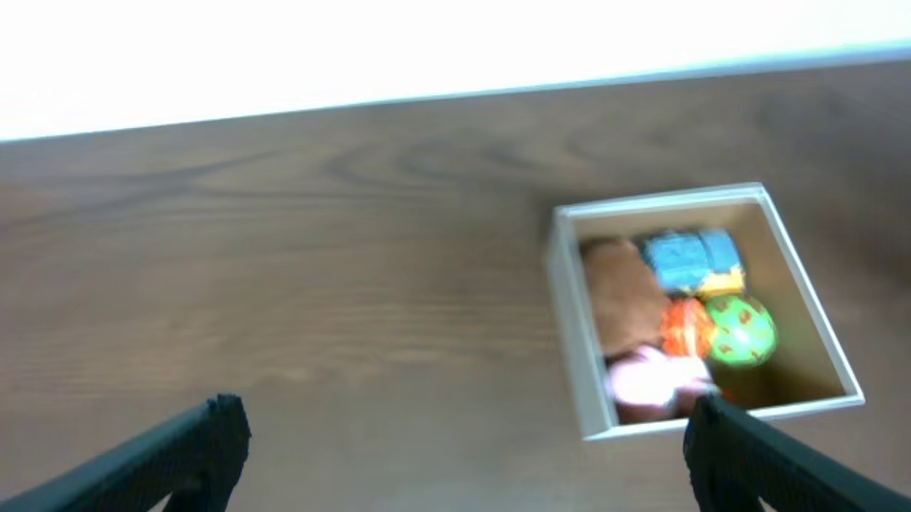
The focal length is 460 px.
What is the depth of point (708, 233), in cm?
43.5
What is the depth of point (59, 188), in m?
0.572
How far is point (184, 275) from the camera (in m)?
0.513
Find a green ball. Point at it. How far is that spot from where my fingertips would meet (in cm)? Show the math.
Where the fingertips would meet: pixel (454, 420), depth ≈ 9.5 cm
Green ball: pixel (745, 343), depth ≈ 39.7 cm
Forward = object depth - fingertip depth = 39.7 - 9.5 = 30.2 cm
Right of the fingertips ≈ 24.9 cm
Down from the fingertips ≈ 4.2 cm
Distance = √(forward² + right² + down²) = √(30.2² + 24.9² + 4.2²) = 39.4 cm
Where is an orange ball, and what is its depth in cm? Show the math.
Location: (688, 326)
Opposite edges: (688, 299), (688, 356)
Size in pixels = 356 - 299 = 57 px
Real size ≈ 4.8 cm
Distance = focal length × real size / size in pixels = 460 × 4.8 / 57 = 38.7 cm
